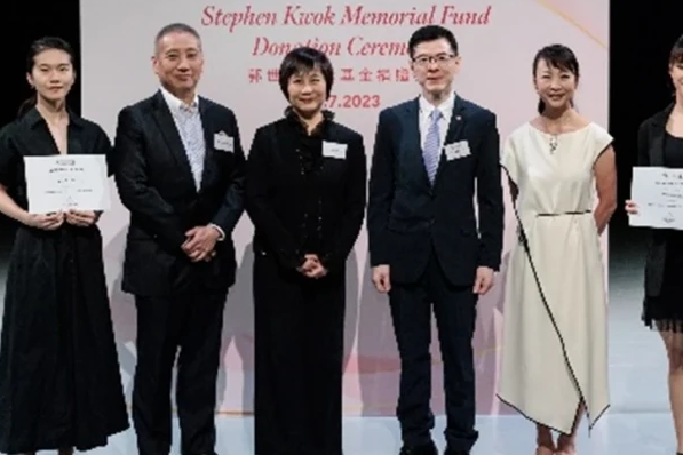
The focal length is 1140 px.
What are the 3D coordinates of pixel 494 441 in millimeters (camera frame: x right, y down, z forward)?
(597, 834, 4476)

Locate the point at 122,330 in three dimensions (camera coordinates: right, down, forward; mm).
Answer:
(-914, 432, 4799)

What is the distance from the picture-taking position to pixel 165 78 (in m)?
3.97

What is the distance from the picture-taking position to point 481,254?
4005mm

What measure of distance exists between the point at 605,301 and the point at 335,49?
1516mm

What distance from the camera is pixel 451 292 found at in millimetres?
3973

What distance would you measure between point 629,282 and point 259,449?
15.4 feet

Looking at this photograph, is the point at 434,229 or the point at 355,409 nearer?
the point at 434,229

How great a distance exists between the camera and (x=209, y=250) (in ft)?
12.9

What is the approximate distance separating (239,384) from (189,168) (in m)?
1.28

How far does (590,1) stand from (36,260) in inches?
95.5

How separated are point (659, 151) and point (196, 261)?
160cm

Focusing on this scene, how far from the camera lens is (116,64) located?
463 cm

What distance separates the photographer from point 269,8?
15.2ft

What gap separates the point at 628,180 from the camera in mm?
12208

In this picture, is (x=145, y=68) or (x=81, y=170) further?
(x=145, y=68)

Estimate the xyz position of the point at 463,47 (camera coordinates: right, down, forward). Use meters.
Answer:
(0.50, -0.74, 4.65)

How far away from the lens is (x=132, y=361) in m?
4.85

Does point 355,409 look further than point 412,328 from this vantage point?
Yes

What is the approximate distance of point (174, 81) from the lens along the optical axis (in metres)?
3.96

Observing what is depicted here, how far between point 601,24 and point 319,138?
1427mm
